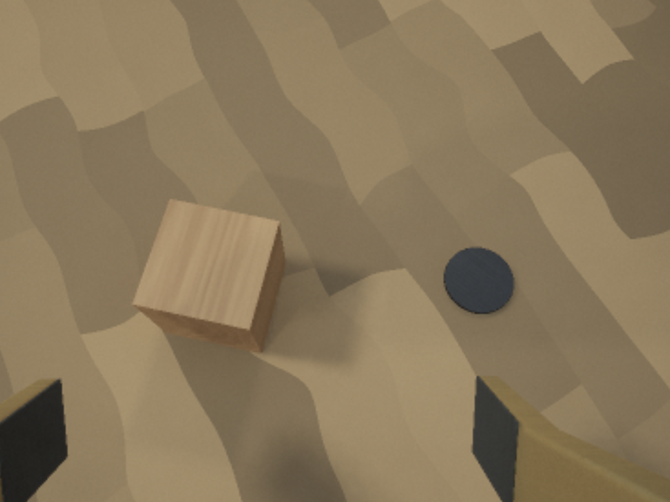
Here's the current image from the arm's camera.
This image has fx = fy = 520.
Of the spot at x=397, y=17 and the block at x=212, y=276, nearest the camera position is the block at x=212, y=276.
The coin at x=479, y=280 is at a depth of 7.6 inches.
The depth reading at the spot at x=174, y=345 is 7.1 inches.
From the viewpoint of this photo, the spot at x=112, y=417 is 6.7 inches away.
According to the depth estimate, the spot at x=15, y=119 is 8.5 inches from the camera.
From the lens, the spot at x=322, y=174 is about 8.2 inches away.
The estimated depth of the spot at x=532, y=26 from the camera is 9.5 inches.
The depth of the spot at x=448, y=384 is 7.0 inches.
